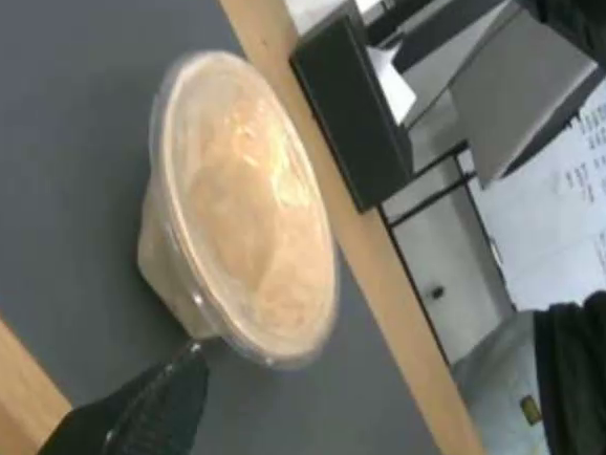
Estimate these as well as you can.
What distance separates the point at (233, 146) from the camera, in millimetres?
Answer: 365 mm.
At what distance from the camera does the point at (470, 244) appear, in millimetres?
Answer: 2600 mm.
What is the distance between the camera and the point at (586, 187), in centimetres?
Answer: 230.1 cm.
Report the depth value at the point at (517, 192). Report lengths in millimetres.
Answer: 2403 mm.
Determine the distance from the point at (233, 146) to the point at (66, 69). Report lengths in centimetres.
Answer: 10.4 cm.
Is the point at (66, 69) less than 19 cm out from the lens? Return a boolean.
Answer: False
